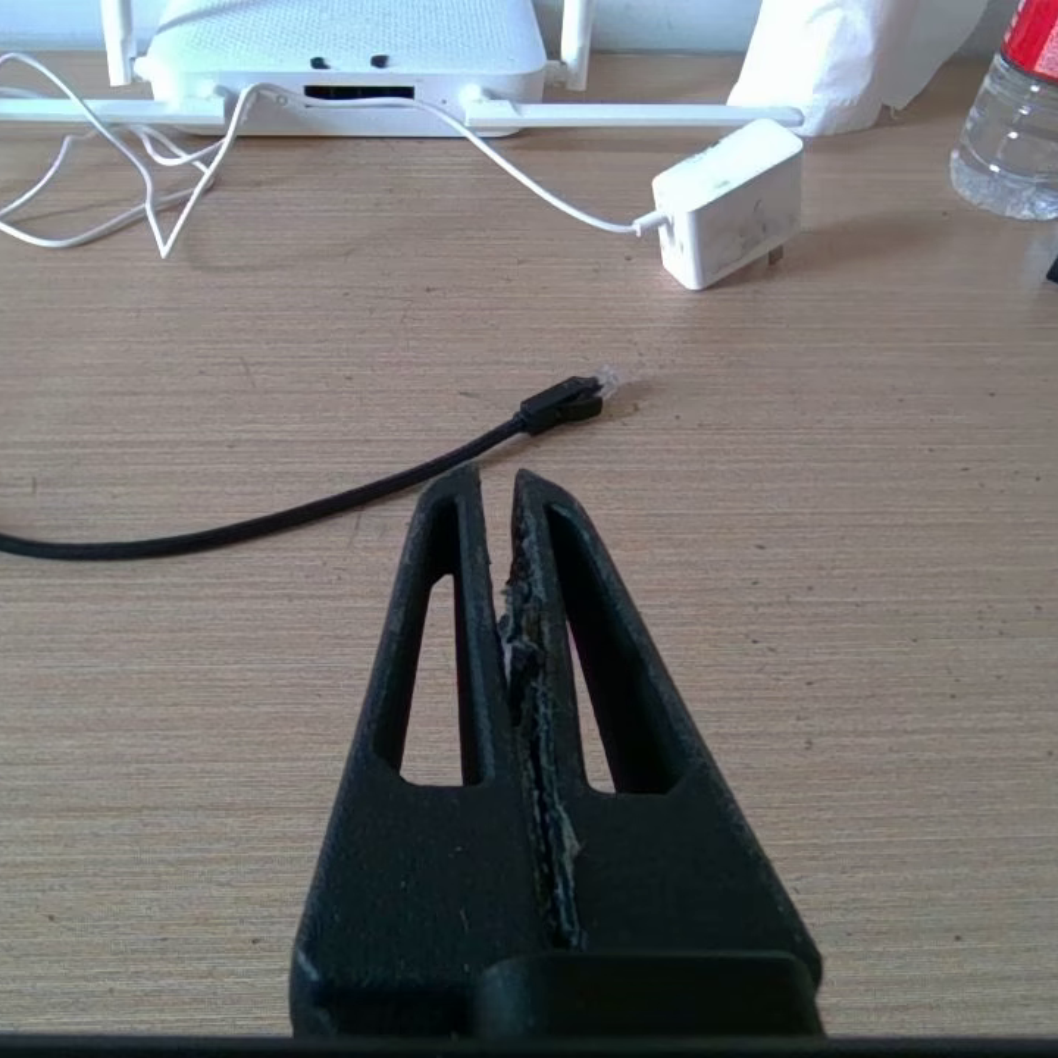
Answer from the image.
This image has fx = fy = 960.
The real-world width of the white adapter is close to 0.066 meters.
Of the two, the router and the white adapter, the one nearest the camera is the white adapter.
